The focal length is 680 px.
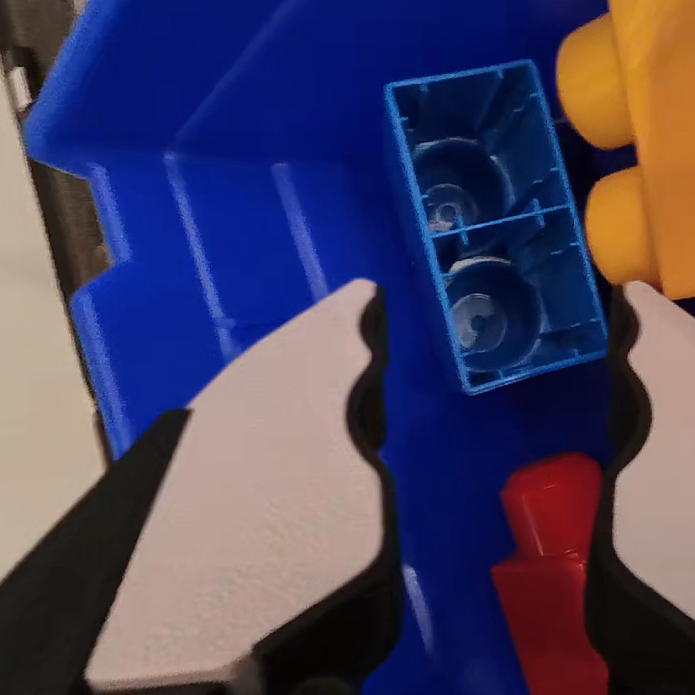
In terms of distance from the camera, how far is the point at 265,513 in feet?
0.269

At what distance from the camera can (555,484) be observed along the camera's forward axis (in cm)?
15.4

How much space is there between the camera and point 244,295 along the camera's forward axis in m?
0.163

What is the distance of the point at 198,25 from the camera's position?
0.123m

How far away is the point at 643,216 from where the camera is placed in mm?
121
